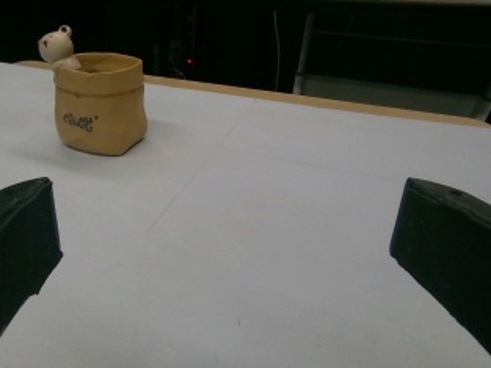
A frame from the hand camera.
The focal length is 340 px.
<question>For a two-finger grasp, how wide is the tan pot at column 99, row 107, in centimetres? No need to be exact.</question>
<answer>8 cm.</answer>
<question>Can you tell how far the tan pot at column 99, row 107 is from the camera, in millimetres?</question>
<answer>286 mm.</answer>
